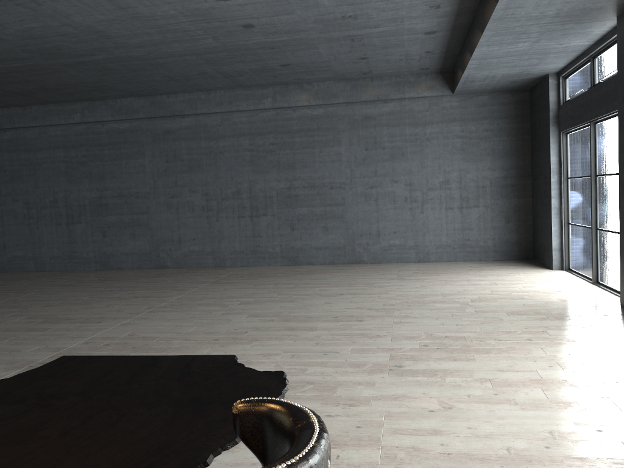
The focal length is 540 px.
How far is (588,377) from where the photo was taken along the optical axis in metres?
4.64

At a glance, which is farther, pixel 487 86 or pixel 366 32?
pixel 487 86

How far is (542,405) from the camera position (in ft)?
13.4

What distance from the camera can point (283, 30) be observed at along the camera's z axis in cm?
866

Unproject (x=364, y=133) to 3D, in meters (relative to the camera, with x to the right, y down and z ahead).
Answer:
(1.23, -2.24, 12.71)

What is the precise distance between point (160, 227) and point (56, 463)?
1259cm

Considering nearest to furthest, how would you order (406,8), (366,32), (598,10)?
(598,10) < (406,8) < (366,32)

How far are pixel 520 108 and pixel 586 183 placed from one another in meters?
3.36

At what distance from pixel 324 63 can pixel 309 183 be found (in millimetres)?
3100

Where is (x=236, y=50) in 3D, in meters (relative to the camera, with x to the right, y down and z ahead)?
(-1.35, -3.19, 9.70)

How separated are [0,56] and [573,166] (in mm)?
10430

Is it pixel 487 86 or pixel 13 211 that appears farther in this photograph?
pixel 13 211

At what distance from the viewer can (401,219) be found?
12.7 m

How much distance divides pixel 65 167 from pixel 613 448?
1387 centimetres

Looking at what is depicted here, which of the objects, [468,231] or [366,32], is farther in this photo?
[468,231]

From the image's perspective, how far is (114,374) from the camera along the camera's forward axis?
236 cm

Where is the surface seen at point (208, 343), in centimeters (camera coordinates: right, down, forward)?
(-121, 135, 633)

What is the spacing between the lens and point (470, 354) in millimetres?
5444

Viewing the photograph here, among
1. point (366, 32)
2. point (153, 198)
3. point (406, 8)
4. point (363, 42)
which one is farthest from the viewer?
point (153, 198)

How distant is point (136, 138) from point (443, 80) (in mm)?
7635

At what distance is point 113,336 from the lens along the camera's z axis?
690cm

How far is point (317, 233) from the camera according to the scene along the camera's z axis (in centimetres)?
1306

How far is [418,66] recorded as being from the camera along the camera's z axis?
456 inches
